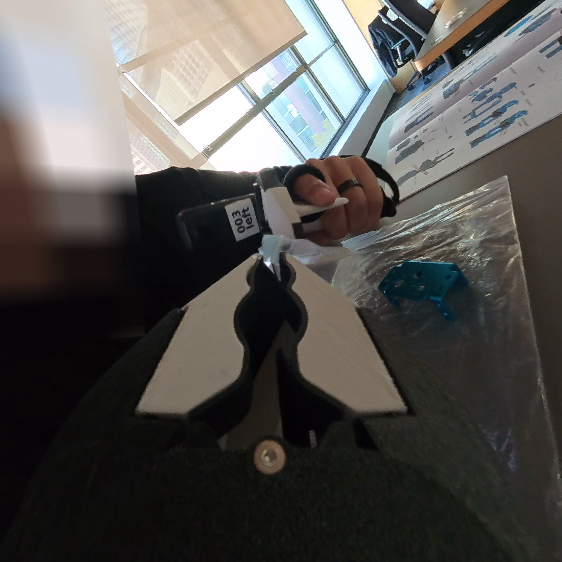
[request] Is point (236, 274) less than 60 millimeters out from the lens? (Y/N)
[reply] N
[request] How far is point (249, 127) from where the picture was taken? Answer in millimetres.
[reply] 2595 millimeters
[request] Say the depth of point (204, 375). Answer in millimetres.
[reply] 71 millimeters
[request] Determine whether point (147, 402) is positioned at a distance of less than 100 millimeters from the camera. (Y/N)
[reply] Y
